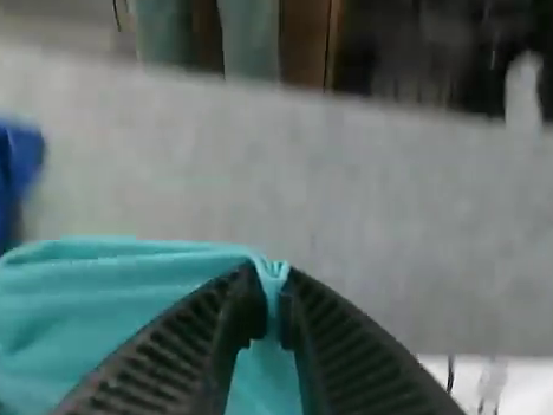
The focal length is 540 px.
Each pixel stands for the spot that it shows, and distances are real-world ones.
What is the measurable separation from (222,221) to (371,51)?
1188 millimetres

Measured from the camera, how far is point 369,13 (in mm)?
1541

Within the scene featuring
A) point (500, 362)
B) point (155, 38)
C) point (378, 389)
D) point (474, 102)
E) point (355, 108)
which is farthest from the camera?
point (474, 102)

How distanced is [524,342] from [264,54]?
32.99 inches

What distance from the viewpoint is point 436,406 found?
0.285ft

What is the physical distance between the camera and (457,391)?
0.344 m

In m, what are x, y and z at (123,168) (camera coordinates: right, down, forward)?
(-0.127, -0.032, 0.451)

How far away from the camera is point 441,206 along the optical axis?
41.9cm

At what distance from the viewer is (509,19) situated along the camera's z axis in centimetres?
149.5

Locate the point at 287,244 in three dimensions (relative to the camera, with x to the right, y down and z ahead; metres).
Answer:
(0.009, 0.028, 0.411)

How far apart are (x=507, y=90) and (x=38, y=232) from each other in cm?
128.1

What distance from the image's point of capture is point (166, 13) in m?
1.042

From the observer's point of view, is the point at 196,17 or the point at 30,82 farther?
the point at 196,17

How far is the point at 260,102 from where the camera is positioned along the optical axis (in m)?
0.476

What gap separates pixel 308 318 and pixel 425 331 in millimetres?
286

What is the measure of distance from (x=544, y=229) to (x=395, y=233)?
0.114 meters

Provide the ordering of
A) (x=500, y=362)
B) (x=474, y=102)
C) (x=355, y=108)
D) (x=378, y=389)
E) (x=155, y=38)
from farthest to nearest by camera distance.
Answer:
1. (x=474, y=102)
2. (x=155, y=38)
3. (x=355, y=108)
4. (x=500, y=362)
5. (x=378, y=389)

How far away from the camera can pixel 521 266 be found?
39.3cm

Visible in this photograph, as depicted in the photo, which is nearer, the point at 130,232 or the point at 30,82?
the point at 130,232

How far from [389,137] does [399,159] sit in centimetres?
2.3

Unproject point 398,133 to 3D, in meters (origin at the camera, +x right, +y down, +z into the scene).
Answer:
(0.105, -0.064, 0.453)

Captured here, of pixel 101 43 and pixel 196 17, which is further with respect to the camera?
pixel 101 43

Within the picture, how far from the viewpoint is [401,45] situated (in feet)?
4.863
